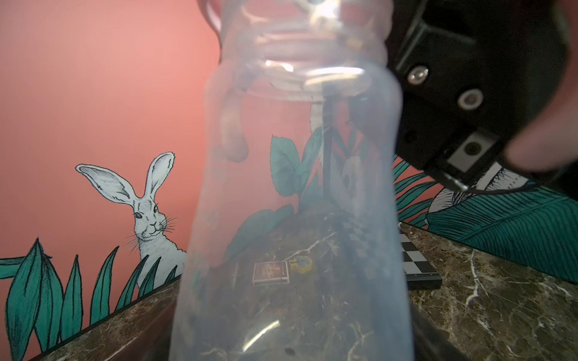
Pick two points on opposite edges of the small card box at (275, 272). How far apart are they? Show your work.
Actual size ≈ 1.5 cm
Edge pixels: (253, 274), (288, 271)
Size in pixels = √((288 − 253)² + (274 − 271)²) = 35 px
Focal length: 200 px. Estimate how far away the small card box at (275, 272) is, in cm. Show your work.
Depth = focal length × actual size ÷ size in pixels = 200 × 1.5 ÷ 35 = 8.6 cm
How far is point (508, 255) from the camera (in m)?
0.54
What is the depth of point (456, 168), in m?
0.10
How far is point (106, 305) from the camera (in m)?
0.43
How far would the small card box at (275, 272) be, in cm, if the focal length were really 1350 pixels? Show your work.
Depth = focal length × actual size ÷ size in pixels = 1350 × 1.5 ÷ 35 = 57.9 cm
